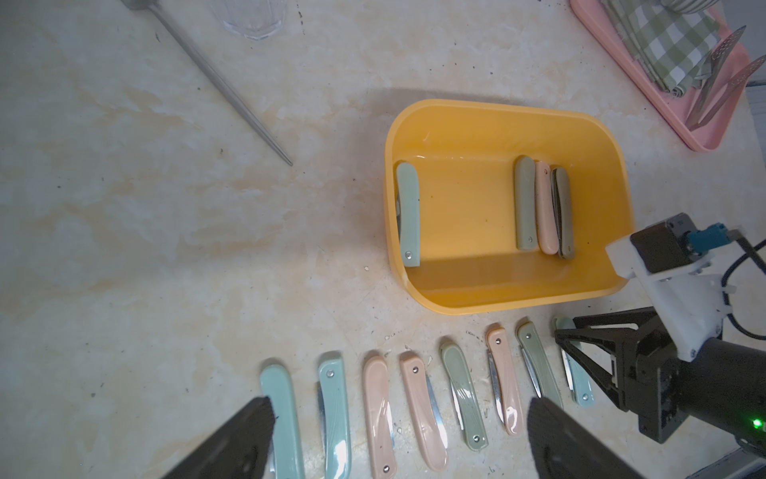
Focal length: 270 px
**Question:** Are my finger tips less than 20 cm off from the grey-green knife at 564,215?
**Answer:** No.

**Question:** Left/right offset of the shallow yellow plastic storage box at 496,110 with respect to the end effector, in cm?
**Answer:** 9.4 cm to the right.

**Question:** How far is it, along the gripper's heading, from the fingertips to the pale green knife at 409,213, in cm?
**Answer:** 18.1 cm.

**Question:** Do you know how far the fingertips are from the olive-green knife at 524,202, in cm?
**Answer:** 26.1 cm.

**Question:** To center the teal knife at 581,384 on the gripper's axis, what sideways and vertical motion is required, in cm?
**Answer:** 20.7 cm to the right, 16.5 cm down.

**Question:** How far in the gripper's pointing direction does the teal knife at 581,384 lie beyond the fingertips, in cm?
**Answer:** 13.0 cm.

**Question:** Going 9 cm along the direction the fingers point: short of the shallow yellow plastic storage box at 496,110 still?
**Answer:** Yes.

